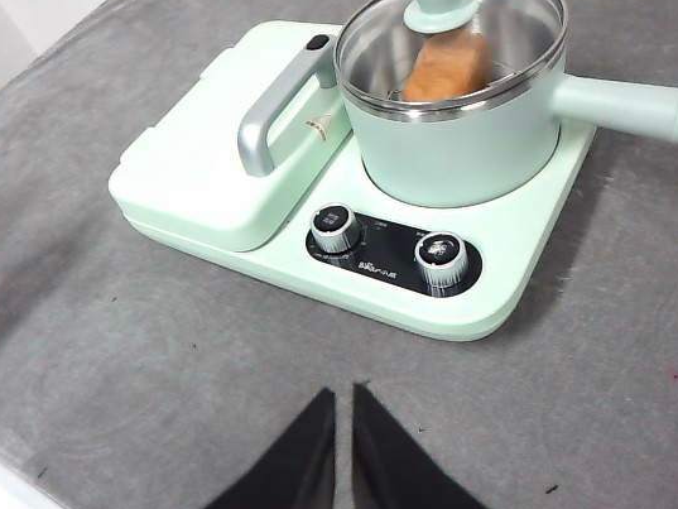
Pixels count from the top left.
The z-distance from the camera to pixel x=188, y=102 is 20.9 in.
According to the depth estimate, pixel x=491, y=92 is 13.5 in from the camera.
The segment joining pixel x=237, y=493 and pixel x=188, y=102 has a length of 19.6 in.
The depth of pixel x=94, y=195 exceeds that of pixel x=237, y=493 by 21.6 in.
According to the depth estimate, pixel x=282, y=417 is 15.8 in from the camera.
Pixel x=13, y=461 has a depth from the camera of 17.3 in.
